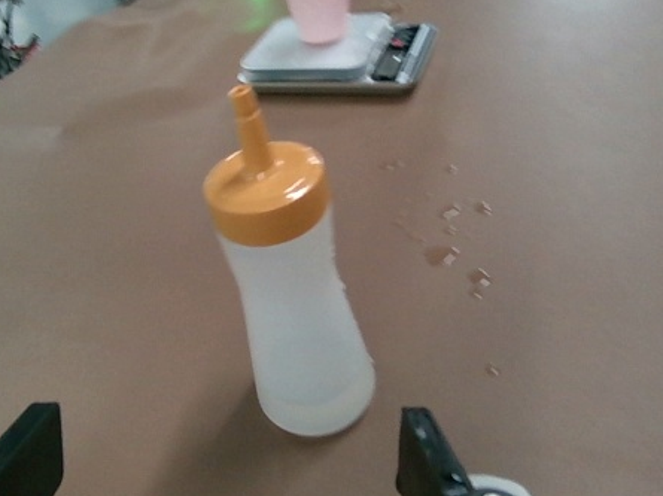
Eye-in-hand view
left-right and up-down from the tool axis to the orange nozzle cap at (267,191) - 0.9 cm to the right, 5.8 cm up.
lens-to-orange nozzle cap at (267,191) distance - 23.8 cm.
